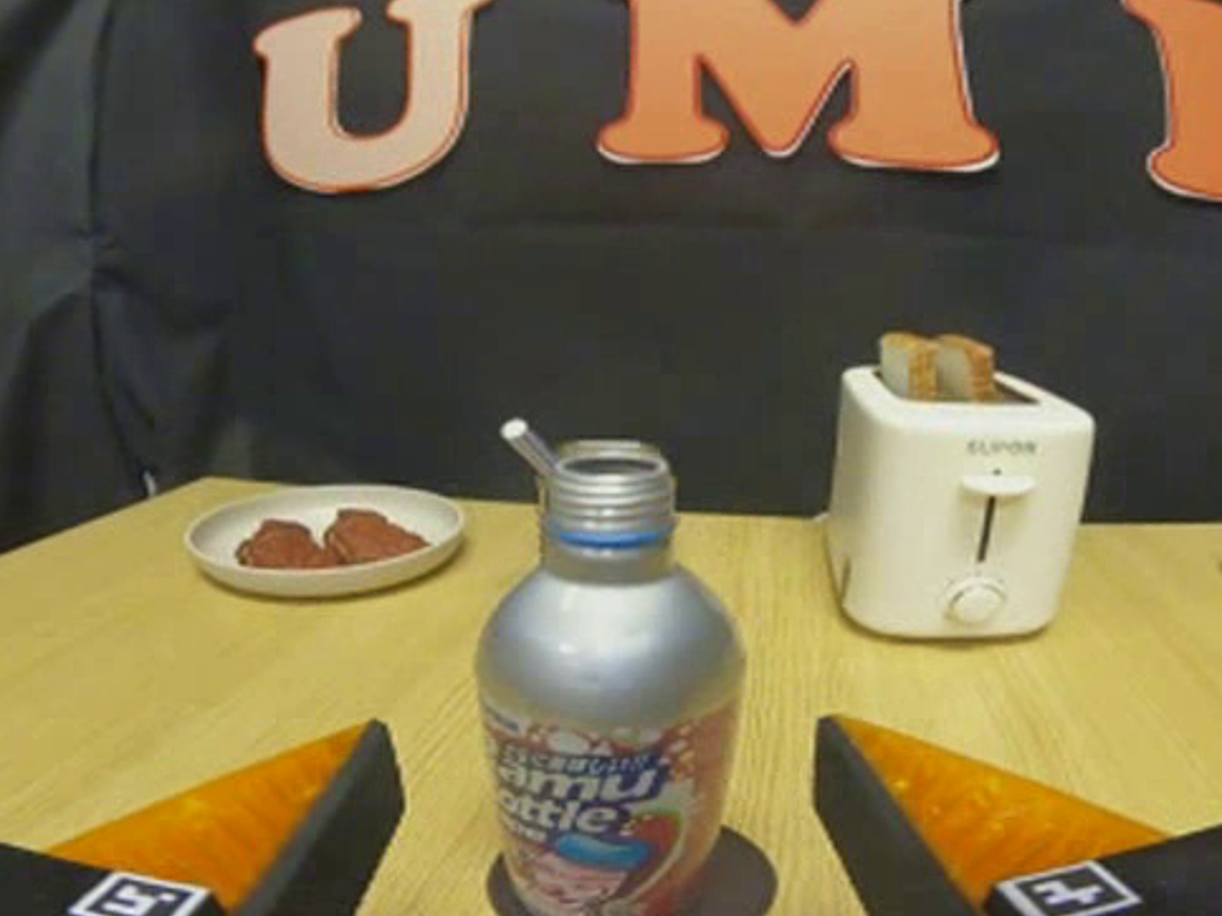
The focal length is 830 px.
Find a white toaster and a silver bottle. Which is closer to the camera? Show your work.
White toaster: at (957, 507), depth ≈ 43.6 cm
Silver bottle: at (613, 694), depth ≈ 19.5 cm
Depths: 19.5 < 43.6
Closer to the camera: silver bottle
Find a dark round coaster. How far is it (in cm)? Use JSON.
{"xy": [750, 912], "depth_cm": 24.2}
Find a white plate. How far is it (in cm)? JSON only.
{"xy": [327, 537], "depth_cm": 63.7}
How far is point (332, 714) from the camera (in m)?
0.402
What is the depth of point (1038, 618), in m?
0.431
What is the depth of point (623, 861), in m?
0.215
